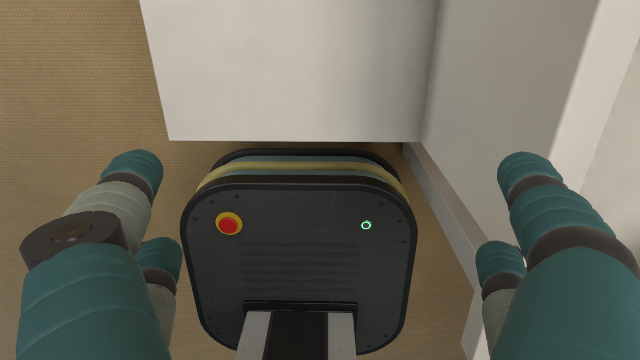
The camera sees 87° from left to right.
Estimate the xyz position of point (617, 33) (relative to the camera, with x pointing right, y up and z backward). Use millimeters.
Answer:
(139, 69, -158)

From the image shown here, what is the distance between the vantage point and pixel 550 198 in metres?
0.08

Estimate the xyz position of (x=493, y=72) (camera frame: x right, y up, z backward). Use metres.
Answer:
(0.128, 0.079, -0.250)

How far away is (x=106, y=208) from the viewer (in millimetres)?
80

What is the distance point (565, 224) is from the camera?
0.07 m

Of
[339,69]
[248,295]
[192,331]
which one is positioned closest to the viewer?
[339,69]

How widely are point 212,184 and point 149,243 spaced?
46.5cm

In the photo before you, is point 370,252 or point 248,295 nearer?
point 370,252

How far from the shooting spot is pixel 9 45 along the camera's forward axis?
0.71 m

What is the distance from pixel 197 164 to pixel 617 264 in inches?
33.11

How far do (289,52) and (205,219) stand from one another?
342 mm

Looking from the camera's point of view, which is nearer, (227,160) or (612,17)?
(612,17)

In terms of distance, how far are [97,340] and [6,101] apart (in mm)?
1006

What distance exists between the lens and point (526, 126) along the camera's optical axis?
20.8 cm

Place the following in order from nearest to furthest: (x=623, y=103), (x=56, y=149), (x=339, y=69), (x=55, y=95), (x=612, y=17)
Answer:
(x=612, y=17) → (x=623, y=103) → (x=339, y=69) → (x=55, y=95) → (x=56, y=149)

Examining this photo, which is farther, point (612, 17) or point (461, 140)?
point (461, 140)

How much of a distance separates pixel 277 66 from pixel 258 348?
1.568 ft

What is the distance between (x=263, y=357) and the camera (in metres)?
0.58

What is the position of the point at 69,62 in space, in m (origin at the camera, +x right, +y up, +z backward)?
(-0.535, 0.251, -0.722)

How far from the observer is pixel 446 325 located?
41.37 inches

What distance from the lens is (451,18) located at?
0.34 metres

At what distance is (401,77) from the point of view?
40.9 centimetres
